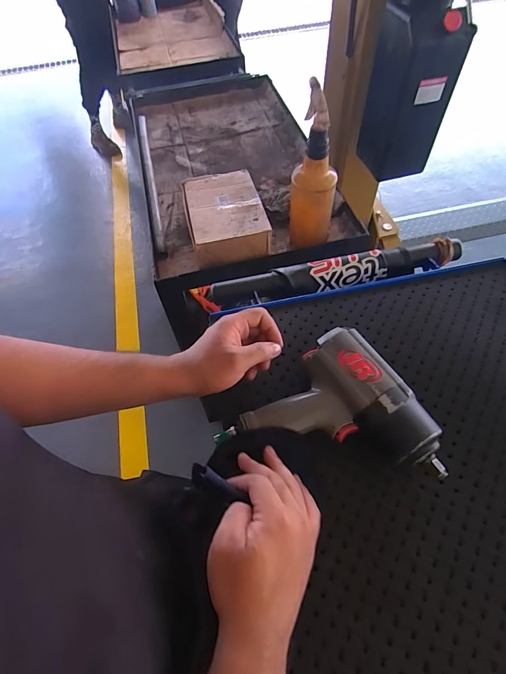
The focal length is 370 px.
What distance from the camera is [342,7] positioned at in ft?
3.825

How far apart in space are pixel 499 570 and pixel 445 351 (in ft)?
0.777

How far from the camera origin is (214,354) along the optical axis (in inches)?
15.31

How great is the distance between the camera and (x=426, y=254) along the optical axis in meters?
0.634

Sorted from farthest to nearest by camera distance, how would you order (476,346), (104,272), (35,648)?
(104,272), (476,346), (35,648)

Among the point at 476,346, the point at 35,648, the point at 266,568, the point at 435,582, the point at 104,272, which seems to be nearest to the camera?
the point at 35,648

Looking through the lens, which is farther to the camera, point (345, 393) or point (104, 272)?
point (104, 272)

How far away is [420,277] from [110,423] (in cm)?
54.6

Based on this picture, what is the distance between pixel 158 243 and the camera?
0.826 metres

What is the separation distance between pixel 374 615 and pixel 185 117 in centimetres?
129.1

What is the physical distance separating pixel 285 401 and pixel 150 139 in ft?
3.267

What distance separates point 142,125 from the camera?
110.0cm

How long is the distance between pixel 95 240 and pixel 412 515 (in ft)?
7.111

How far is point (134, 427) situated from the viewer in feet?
2.089

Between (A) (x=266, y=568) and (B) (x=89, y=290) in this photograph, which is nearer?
(A) (x=266, y=568)

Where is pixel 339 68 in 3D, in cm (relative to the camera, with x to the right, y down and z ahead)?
(28.6, -89.2, 122.5)

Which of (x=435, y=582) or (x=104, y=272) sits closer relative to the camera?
(x=435, y=582)

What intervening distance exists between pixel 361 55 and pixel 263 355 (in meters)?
1.183

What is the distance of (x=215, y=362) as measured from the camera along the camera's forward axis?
1.275ft

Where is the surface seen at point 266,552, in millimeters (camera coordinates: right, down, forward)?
(9, 162, 280)

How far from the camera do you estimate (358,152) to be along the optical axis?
4.109ft

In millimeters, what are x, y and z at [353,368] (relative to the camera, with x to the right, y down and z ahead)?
(108, 35, 407)

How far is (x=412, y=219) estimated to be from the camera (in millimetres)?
2038
